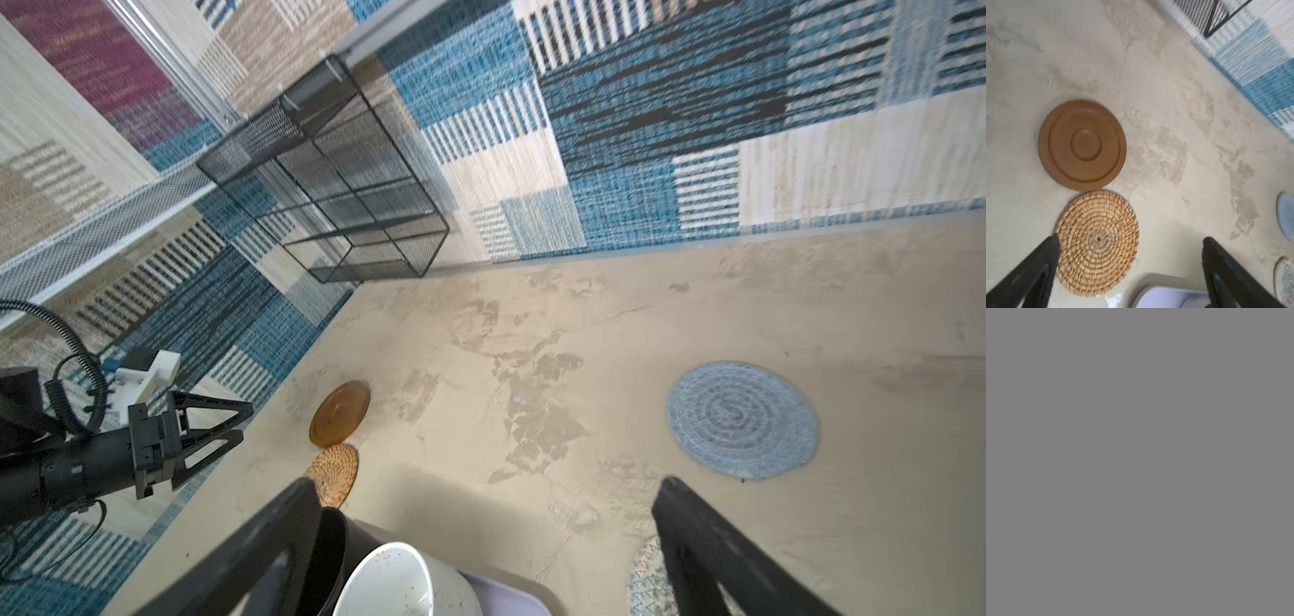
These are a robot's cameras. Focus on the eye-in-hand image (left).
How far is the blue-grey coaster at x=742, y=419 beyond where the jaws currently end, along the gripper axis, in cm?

16.5

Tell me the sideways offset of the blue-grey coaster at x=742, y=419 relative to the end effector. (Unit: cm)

22.7 to the right

